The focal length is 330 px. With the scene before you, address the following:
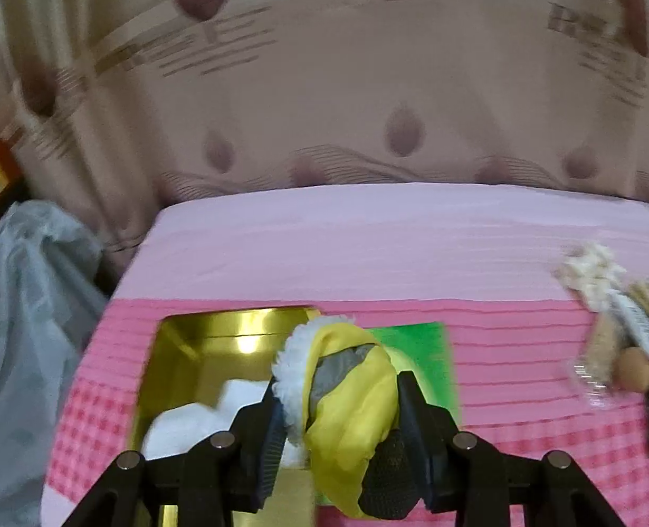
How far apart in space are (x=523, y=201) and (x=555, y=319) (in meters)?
0.201

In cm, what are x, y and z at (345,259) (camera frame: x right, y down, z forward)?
(2.5, -0.4, 38.2)

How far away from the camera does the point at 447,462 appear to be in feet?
0.210

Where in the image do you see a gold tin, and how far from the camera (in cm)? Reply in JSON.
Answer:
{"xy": [201, 349], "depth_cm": 32.8}

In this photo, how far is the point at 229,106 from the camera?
0.418 meters

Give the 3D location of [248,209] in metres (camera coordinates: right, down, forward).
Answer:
(-0.117, -0.084, 0.488)

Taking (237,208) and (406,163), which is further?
(237,208)

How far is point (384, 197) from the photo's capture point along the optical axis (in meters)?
0.450

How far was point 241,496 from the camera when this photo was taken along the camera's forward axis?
0.059m

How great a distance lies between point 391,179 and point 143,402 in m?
0.439

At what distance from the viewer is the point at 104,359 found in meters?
0.339

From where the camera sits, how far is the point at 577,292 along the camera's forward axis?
0.288 metres

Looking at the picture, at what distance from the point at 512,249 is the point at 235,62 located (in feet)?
1.413

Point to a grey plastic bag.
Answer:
(5, 349)

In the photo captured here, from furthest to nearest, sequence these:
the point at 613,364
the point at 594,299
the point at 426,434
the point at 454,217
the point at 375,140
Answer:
1. the point at 375,140
2. the point at 454,217
3. the point at 594,299
4. the point at 613,364
5. the point at 426,434

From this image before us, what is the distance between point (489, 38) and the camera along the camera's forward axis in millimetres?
283

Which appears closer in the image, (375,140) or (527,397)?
(527,397)

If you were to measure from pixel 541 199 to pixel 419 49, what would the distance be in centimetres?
27.6

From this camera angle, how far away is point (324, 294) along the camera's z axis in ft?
1.157

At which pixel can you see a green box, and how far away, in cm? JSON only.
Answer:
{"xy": [422, 355], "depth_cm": 21.6}
